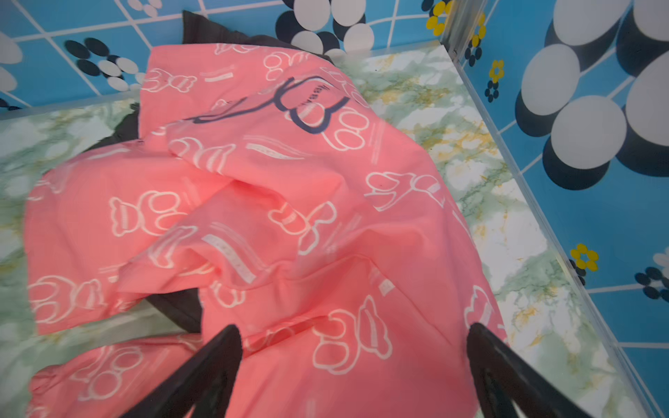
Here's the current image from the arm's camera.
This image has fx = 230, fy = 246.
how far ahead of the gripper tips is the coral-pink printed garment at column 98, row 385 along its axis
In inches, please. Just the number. 1.6
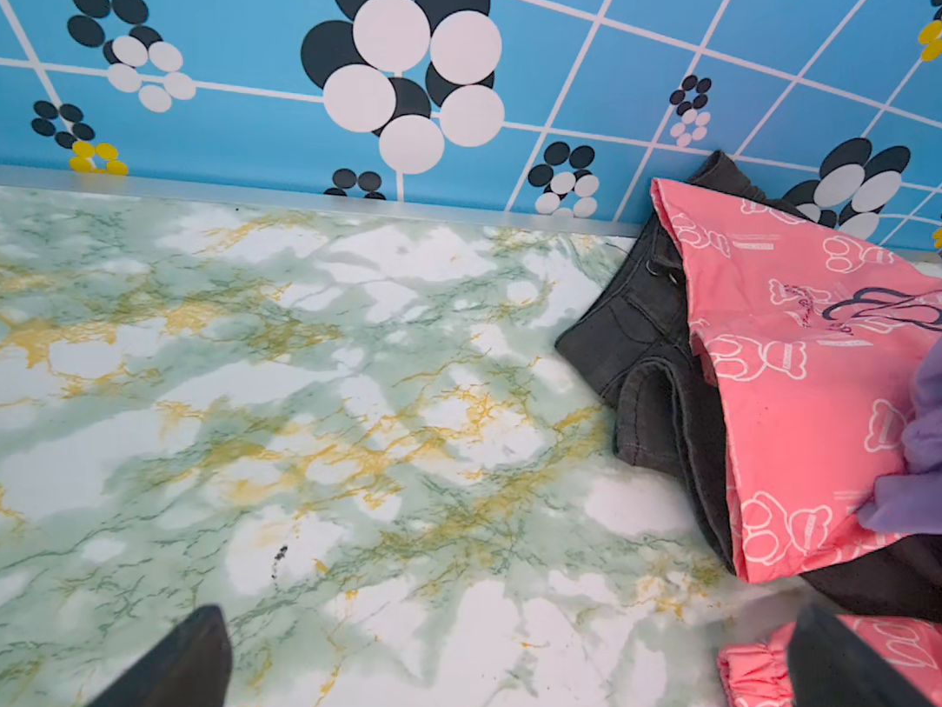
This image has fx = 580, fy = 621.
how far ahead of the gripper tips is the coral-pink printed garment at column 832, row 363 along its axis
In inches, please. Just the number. 10.3
